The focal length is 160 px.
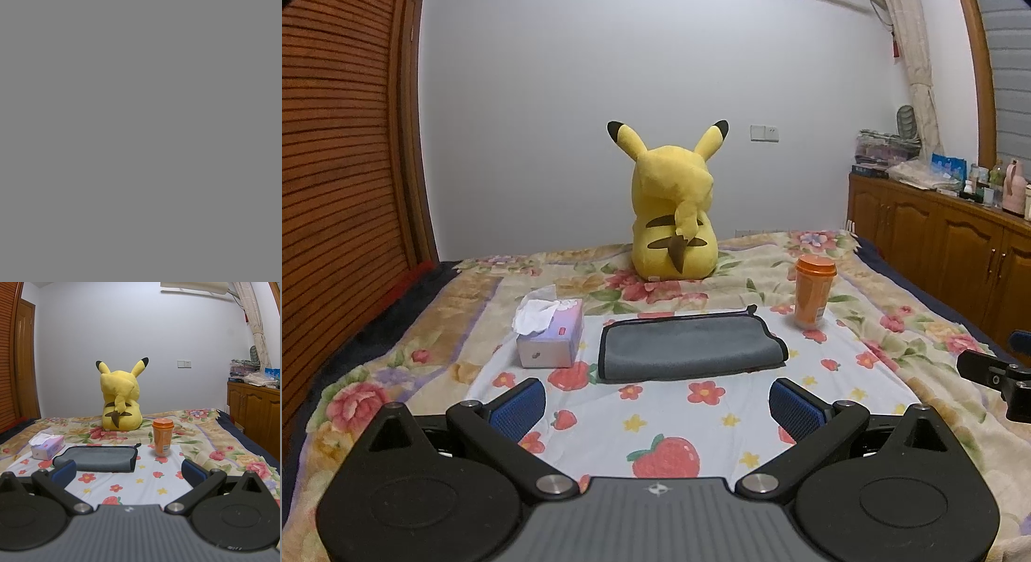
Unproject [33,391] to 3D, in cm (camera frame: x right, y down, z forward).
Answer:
(-144.8, -42.8, 179.8)

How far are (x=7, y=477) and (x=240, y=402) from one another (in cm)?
191.3

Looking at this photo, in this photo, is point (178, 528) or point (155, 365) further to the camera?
point (155, 365)

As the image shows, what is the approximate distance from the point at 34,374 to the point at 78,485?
2.046 m

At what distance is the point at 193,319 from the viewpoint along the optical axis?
1605 millimetres

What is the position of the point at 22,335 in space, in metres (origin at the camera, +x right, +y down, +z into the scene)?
(-1.493, -1.137, 1.399)

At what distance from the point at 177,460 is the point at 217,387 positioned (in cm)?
163.9

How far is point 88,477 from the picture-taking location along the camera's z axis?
464 millimetres

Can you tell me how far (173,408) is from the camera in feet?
6.386

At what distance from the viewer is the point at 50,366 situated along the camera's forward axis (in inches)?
71.10

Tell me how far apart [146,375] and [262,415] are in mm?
1343

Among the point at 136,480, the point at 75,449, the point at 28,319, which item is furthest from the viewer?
the point at 28,319

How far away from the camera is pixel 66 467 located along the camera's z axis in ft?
0.353

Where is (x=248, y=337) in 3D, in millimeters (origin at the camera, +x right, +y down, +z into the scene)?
(1488, -1142, 1562)

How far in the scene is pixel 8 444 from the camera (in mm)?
652

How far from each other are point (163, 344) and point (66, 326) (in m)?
1.276

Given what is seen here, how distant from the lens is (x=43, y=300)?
1.508 metres

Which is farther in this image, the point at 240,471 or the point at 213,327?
the point at 213,327

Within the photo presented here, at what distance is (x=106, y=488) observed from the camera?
417 millimetres

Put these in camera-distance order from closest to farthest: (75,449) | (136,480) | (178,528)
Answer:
(178,528), (136,480), (75,449)

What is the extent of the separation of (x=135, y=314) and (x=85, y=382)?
1.065m

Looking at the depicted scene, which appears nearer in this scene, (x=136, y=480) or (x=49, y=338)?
(x=136, y=480)

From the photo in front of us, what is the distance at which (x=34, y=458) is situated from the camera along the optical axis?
557 mm
